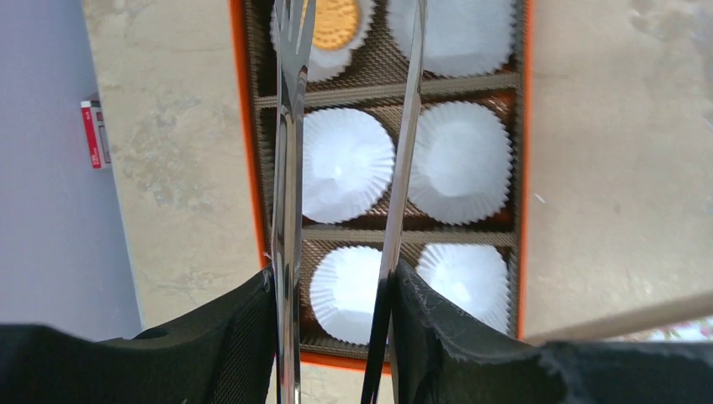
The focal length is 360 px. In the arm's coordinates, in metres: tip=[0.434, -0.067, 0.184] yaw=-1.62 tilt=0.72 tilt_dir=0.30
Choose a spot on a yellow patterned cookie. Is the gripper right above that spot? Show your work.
Yellow patterned cookie: pixel (337, 31)
Going straight down, the gripper lands at: (400, 211)
Error right in the picture ≈ -0.051 m
Error up in the picture ≈ 0.132 m
Picture right, in the arm's axes = (cos(yaw), sin(yaw)) = (cos(-1.62), sin(-1.62)) = (-0.049, -0.999)
Picture up, in the arm's axes = (-sin(yaw), cos(yaw)) = (0.999, -0.049)
Move = error right × picture right + error up × picture up = -0.051 × (-0.049, -0.999) + 0.132 × (0.999, -0.049) = (0.134, 0.044) m
Target = tip + move = (0.434, -0.067) + (0.134, 0.044) = (0.568, -0.023) m
Distance to move = √(0.134² + 0.044²) = 0.141 m
Lined up (within 0.02 m)? 0.141 ≥ 0.02, so no
